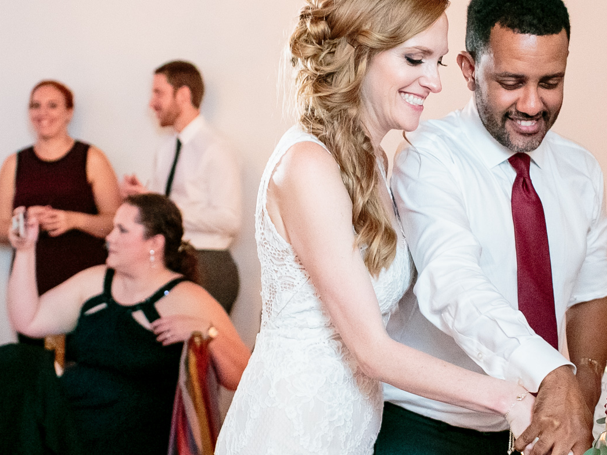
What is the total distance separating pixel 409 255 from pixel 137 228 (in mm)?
1661

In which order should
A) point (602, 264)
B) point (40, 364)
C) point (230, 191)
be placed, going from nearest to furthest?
point (602, 264) < point (40, 364) < point (230, 191)

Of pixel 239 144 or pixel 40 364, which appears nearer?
pixel 40 364

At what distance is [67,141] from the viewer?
19.1ft

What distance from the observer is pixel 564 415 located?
154cm

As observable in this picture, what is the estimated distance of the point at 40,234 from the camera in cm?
564

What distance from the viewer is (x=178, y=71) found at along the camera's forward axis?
5.57m

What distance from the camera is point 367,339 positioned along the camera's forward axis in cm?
176

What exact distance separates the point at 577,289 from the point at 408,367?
0.70m

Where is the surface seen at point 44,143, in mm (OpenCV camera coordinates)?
(-1297, -423, 5790)

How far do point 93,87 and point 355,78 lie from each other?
4277 millimetres

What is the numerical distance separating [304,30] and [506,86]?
39 centimetres

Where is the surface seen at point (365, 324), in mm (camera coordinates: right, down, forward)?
(95, 148, 1761)

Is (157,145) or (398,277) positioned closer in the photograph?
(398,277)

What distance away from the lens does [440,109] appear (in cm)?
542

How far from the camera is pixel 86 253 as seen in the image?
18.6 feet

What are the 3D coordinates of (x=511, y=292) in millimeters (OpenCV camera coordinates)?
(379, 118, 2100)

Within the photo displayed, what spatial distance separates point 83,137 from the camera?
19.7 feet

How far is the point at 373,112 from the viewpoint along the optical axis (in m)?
1.89

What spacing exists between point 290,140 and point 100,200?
399 cm

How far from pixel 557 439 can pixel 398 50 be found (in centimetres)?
67

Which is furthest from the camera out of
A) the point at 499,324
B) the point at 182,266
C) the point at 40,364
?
the point at 182,266

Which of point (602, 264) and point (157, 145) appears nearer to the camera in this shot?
point (602, 264)
